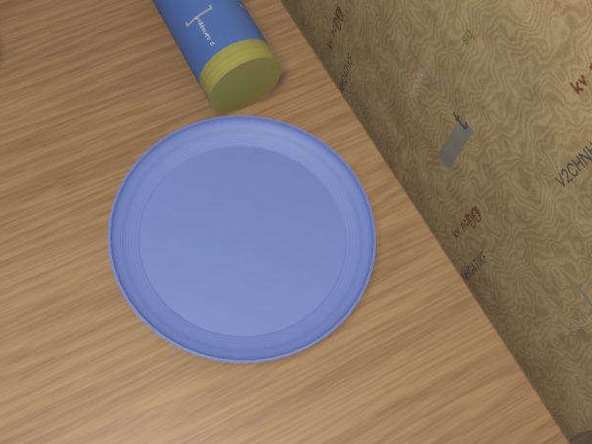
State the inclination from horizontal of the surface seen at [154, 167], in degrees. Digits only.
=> 25
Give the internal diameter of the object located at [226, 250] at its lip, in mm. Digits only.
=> 157
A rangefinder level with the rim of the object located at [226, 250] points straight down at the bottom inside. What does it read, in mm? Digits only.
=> 9
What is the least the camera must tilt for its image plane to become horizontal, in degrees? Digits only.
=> 24
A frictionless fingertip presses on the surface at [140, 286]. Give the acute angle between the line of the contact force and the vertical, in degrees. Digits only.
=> 22
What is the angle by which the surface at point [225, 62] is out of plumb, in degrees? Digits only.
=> 63
